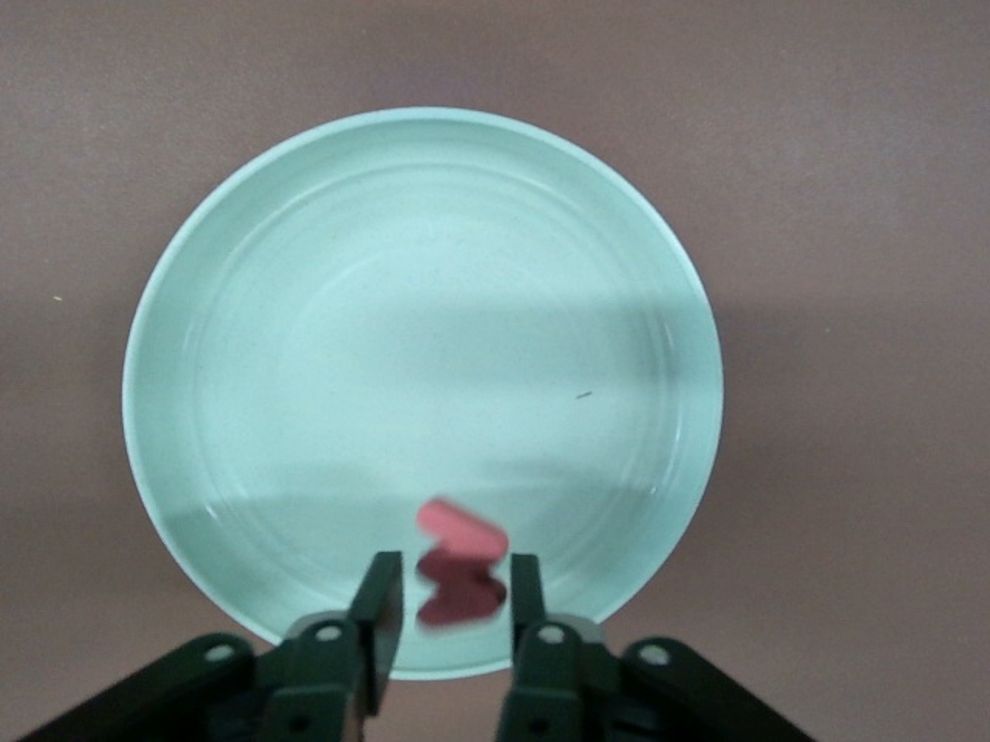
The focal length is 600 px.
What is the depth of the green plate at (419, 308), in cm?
19.9
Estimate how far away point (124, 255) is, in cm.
20.1
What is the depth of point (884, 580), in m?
0.269
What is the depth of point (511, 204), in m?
0.202
